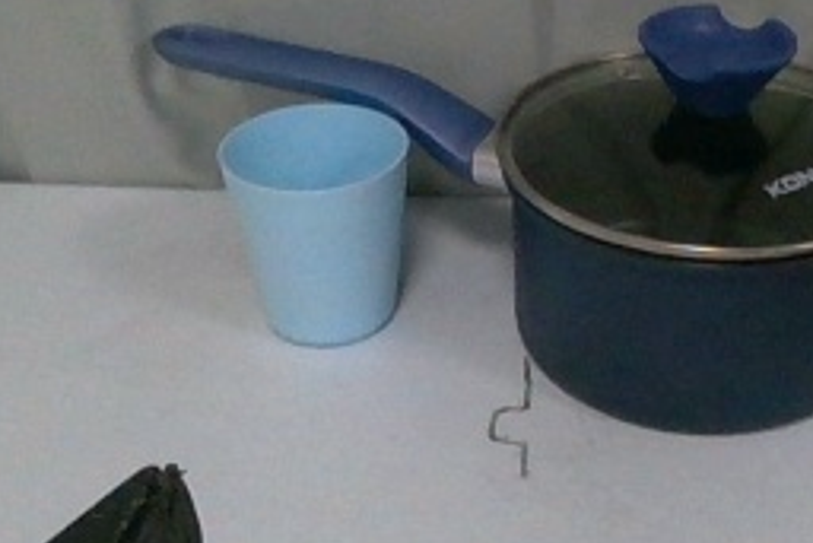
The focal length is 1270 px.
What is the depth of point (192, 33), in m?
0.581
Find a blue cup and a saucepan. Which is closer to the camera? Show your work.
Blue cup: at (306, 163), depth ~ 55.9 cm
Saucepan: at (757, 287), depth ~ 45.5 cm
Compare the depths: 45.5 < 55.9
Answer: saucepan
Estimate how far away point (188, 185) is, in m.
0.656
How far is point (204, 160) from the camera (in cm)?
64.3
